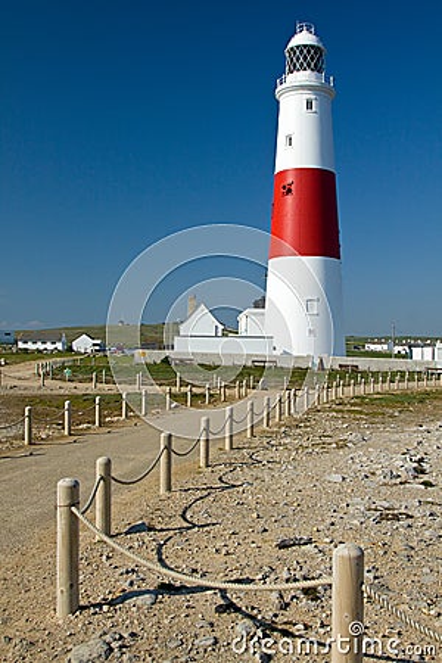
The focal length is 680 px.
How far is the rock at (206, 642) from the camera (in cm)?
509.0
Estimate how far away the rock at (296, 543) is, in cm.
738.7
